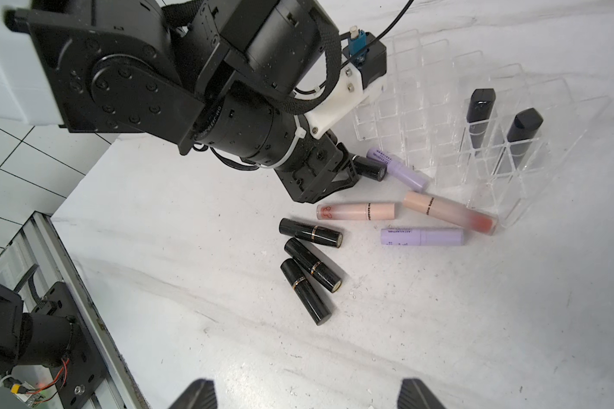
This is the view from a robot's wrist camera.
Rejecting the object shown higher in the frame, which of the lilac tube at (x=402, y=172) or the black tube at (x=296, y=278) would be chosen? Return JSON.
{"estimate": "the black tube"}

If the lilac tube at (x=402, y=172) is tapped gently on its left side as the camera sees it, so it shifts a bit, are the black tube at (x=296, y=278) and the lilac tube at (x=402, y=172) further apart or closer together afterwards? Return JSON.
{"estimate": "further apart"}

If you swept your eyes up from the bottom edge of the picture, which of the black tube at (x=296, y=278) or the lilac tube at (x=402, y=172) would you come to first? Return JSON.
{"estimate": "the black tube"}

